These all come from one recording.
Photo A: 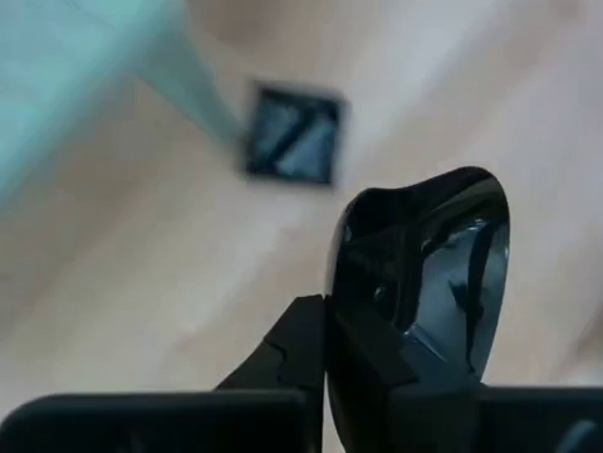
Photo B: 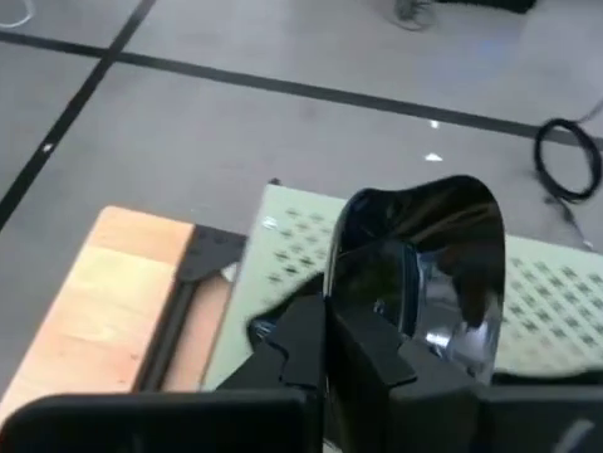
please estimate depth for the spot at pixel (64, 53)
170.4 centimeters
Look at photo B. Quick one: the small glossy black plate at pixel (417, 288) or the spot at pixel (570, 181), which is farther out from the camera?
The spot at pixel (570, 181)
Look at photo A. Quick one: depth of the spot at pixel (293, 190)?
26.6 centimeters
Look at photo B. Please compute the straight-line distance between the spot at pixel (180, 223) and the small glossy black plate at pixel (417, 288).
33.7 centimeters
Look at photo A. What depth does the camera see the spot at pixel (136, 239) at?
26.1 centimeters
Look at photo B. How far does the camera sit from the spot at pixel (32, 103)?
154.9 centimeters
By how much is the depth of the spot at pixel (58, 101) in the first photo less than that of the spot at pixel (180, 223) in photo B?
16.1 centimeters
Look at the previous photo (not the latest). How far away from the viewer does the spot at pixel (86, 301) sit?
25.8 centimeters
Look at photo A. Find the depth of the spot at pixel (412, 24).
27.4 centimeters
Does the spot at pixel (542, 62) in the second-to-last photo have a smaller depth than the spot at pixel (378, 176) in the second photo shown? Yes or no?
Yes
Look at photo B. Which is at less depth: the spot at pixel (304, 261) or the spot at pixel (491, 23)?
The spot at pixel (304, 261)
